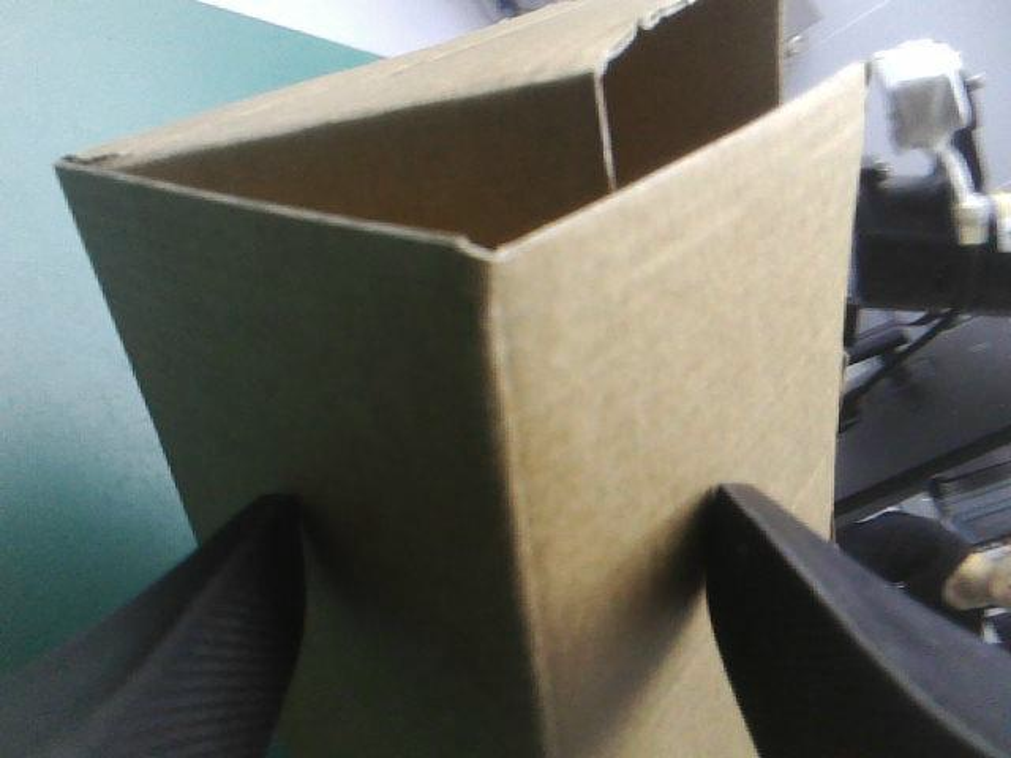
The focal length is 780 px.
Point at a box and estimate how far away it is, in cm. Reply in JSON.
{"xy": [632, 397], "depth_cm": 9.3}
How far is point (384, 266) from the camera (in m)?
0.079
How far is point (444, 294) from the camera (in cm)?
7.4
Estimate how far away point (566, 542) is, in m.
0.089
